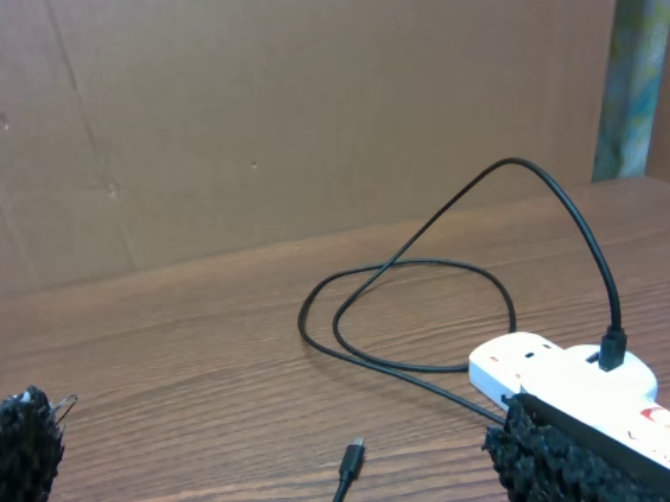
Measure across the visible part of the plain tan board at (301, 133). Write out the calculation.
True span ≈ 66.8 cm
Edges: (97, 133), (595, 133)
Apparent span = 595 − 97 = 498 px
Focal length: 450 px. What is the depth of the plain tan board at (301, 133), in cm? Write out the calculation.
Depth = focal length × true span ÷ apparent span = 450 × 66.8 ÷ 498 = 60.4 cm
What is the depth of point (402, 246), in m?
0.566
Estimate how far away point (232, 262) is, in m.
0.605
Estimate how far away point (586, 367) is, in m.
0.258
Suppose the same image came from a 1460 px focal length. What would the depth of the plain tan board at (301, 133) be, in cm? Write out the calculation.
Depth = focal length × true span ÷ apparent span = 1460 × 66.8 ÷ 498 = 195.8 cm
